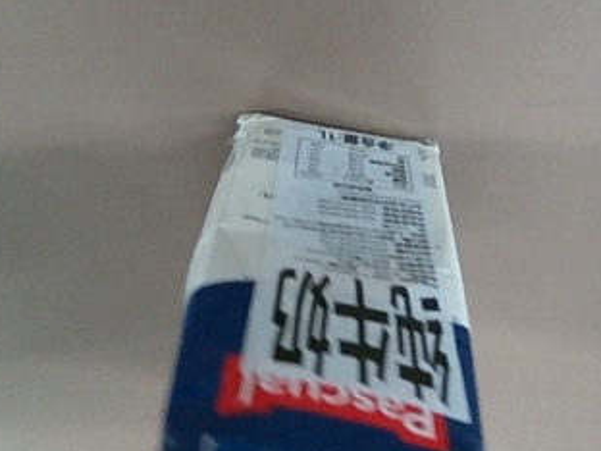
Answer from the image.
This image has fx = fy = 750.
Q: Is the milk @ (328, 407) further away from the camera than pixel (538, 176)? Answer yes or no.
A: no
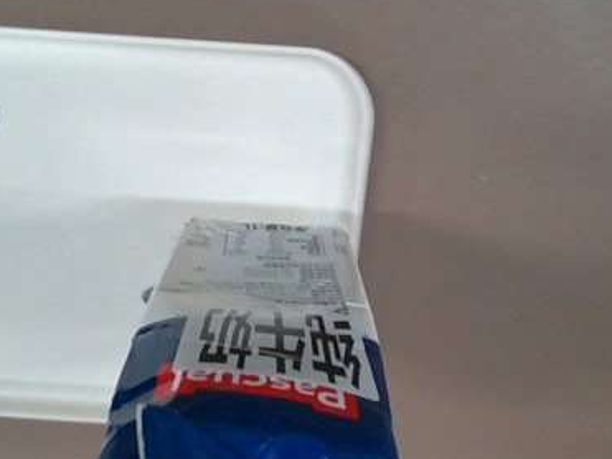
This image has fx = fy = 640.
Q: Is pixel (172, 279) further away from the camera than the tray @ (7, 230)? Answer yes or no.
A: no
